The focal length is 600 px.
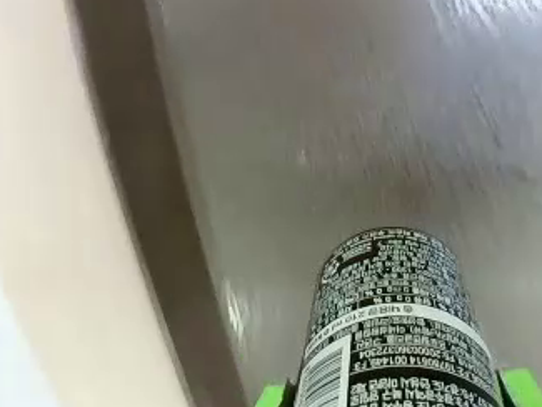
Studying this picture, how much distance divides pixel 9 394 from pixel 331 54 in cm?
25.8

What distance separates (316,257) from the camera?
0.813 feet

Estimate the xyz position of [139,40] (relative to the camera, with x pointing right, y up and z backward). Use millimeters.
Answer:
(-48, 58, -210)

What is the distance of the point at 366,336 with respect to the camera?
12.3 centimetres

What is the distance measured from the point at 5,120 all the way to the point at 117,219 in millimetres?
64

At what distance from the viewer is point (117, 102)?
0.208m

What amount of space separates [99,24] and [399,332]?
0.473ft

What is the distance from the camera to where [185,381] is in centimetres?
25.5

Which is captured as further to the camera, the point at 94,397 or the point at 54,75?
the point at 94,397

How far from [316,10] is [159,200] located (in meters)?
0.092

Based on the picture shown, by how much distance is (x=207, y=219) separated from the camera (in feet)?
0.804

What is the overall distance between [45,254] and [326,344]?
0.178 m

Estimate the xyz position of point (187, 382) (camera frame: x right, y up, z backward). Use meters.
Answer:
(-0.038, -0.078, -0.256)

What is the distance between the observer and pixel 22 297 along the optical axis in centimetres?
27.9

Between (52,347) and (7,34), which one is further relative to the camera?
(52,347)

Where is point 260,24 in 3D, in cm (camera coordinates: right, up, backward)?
(-0.5, 6.3, -20.7)

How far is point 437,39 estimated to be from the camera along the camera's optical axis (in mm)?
201

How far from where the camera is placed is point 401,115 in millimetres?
215

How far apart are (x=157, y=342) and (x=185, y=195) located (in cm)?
8.3

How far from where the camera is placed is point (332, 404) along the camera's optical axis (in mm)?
107
